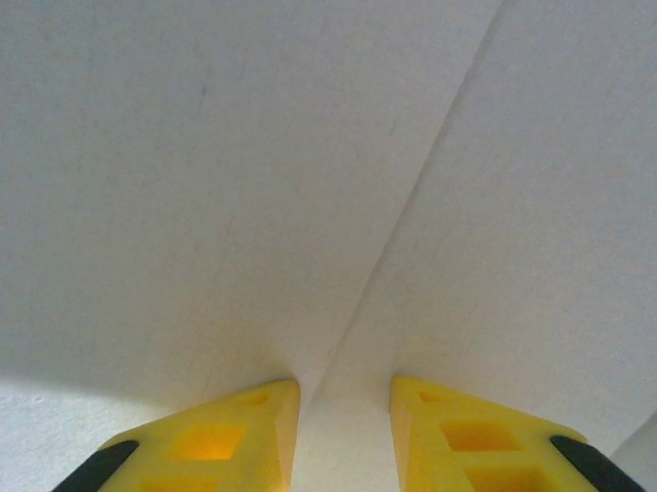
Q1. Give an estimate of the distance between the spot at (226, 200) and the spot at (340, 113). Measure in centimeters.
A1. My estimate is 2.3 centimeters.

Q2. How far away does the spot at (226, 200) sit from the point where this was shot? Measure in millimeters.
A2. The camera is 67 millimeters from the spot at (226, 200).

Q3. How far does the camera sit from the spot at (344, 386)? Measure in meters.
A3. 0.093 meters.

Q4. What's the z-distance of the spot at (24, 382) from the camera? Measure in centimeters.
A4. About 7.4 centimeters from the camera.

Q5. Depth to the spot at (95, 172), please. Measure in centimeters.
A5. Approximately 6.1 centimeters.

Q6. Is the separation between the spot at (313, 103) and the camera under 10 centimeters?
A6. Yes

